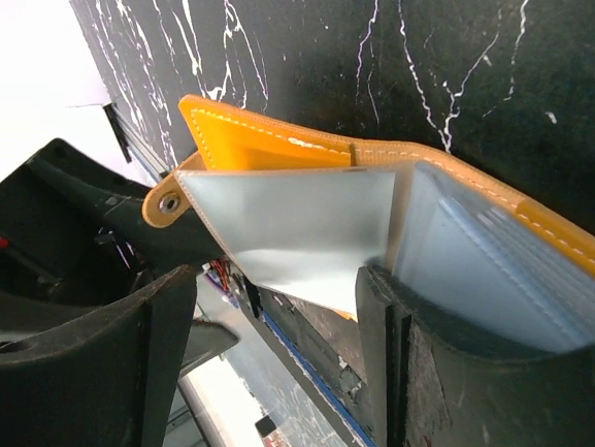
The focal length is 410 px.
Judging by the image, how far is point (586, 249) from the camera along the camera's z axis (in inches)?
2.92

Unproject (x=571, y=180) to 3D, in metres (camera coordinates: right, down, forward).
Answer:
(0.052, -0.008, 0.076)

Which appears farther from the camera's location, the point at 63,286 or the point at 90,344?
the point at 63,286

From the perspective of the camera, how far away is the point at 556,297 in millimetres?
74

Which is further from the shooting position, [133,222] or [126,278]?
[126,278]

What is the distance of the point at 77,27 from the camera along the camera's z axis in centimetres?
50.1

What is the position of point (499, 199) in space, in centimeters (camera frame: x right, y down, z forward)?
(4.3, -0.5, 8.6)

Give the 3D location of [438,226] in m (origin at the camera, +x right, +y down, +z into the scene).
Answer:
(0.034, 0.001, 0.097)

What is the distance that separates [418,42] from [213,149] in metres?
0.071

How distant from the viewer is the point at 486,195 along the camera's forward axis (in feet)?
0.291

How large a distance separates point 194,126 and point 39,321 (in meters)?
0.096

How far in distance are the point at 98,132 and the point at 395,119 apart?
58.2cm

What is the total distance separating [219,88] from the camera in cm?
20.3

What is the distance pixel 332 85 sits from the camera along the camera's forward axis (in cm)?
12.4

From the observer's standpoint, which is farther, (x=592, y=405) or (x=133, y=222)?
(x=133, y=222)

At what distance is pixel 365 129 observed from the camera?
121mm

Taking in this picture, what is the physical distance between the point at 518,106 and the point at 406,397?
6.5 centimetres

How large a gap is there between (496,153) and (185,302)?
99mm

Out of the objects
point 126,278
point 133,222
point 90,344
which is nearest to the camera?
point 90,344

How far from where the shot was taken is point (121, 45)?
0.346m

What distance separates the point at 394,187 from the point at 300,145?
0.028 metres

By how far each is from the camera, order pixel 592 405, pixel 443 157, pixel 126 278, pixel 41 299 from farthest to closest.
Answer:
1. pixel 126 278
2. pixel 41 299
3. pixel 443 157
4. pixel 592 405

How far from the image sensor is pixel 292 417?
503 mm
